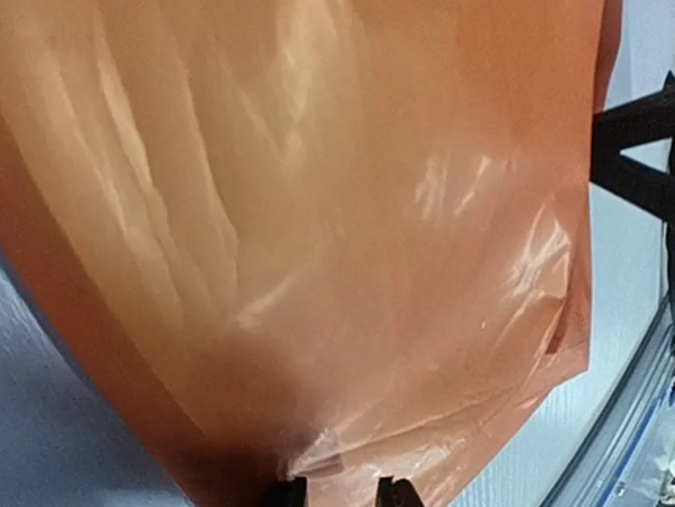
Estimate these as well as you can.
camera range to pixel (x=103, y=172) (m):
0.066
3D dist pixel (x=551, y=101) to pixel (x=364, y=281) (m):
0.074
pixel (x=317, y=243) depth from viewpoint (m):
0.093
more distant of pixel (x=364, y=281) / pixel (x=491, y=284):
pixel (x=491, y=284)
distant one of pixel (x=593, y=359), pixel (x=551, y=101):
pixel (x=593, y=359)
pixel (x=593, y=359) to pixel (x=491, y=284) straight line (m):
0.152
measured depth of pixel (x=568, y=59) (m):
0.134
